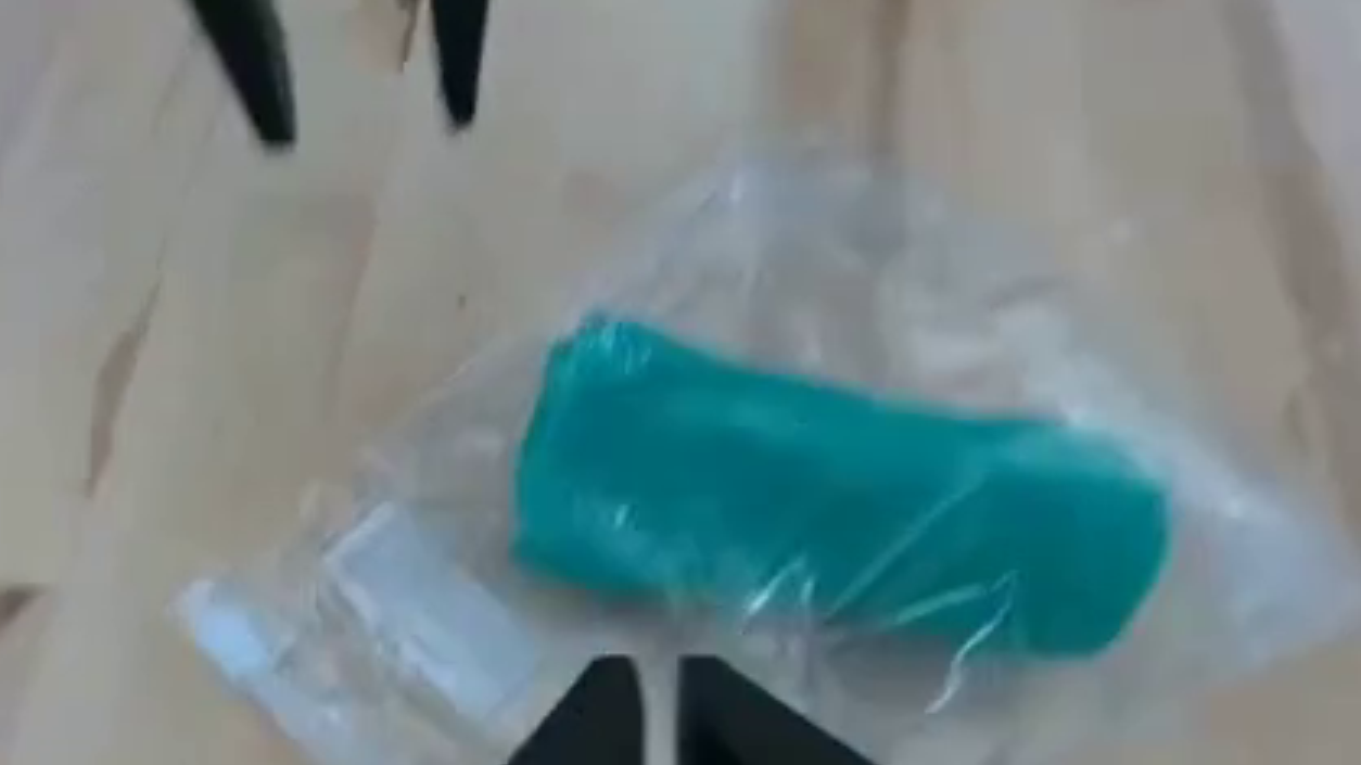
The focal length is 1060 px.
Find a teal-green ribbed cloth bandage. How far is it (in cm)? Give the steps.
Position in the image: (760, 493)
Opposite edges: (527, 436), (1151, 585)
Size in the image = √((1151 - 527)² + (585 - 436)²) = 642 px
Real size ≈ 11.5 cm
Distance from the camera = focal length · real size / size in the image = 1060 · 11.5 / 642 = 19.0 cm
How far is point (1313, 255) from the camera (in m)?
0.26
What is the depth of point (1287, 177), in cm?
26.9
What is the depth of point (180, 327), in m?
0.23
